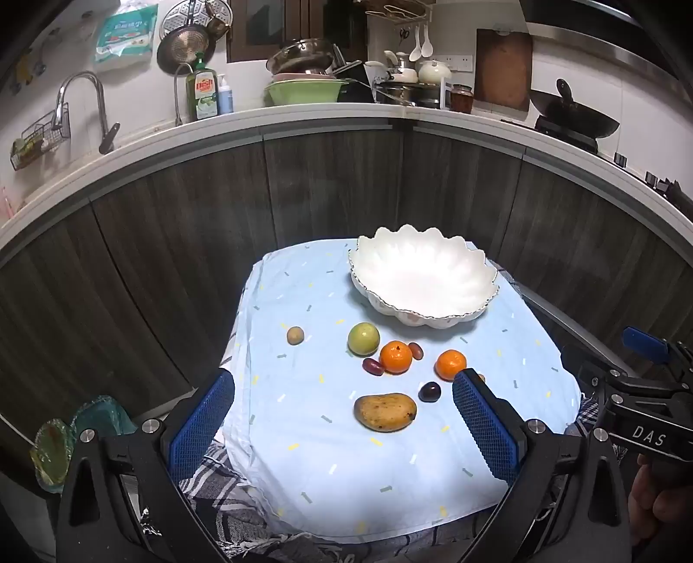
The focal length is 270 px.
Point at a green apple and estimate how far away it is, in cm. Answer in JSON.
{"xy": [364, 337], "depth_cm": 37.3}
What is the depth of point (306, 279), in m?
0.527
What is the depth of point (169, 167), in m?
0.398
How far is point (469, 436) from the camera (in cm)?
27.8
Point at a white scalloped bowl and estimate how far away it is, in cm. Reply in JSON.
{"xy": [419, 278], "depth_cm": 52.6}
